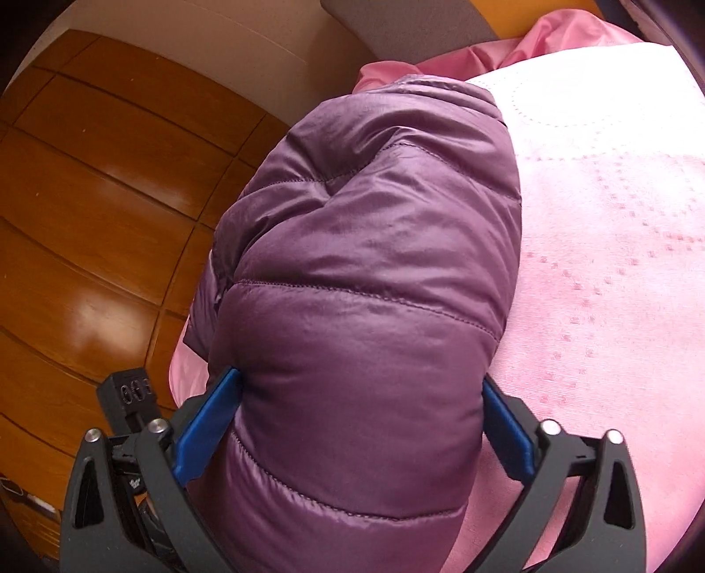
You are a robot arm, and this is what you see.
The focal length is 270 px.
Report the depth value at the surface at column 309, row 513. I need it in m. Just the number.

0.072

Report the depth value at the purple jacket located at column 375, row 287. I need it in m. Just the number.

0.093

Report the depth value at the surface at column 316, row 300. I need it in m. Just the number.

0.096

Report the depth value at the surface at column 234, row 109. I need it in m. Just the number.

1.147

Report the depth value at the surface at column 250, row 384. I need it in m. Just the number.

0.107

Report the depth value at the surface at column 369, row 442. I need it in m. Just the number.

0.081

